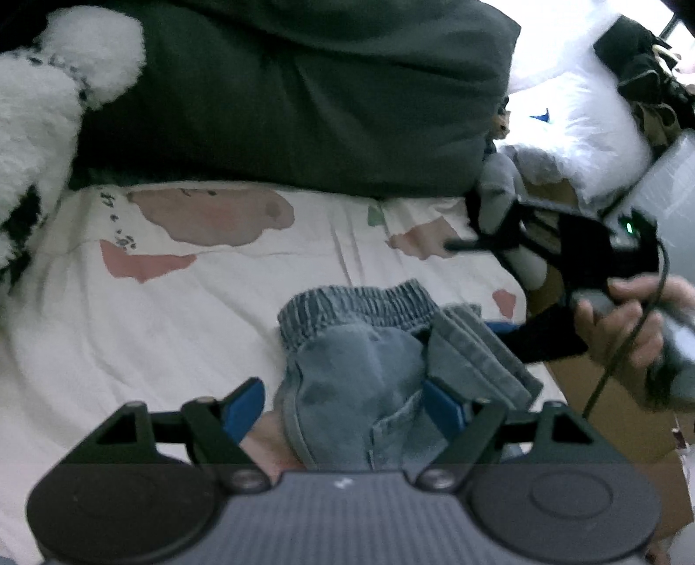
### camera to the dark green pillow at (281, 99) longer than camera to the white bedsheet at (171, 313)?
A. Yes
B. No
A

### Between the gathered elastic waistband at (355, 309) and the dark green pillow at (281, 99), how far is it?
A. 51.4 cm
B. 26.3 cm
B

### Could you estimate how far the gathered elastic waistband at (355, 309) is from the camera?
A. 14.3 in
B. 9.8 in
B

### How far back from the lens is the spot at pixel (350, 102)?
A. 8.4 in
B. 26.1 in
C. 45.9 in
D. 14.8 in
D

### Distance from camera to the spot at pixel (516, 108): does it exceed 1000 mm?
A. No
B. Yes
A

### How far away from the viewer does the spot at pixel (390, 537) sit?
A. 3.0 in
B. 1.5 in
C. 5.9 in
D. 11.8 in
B

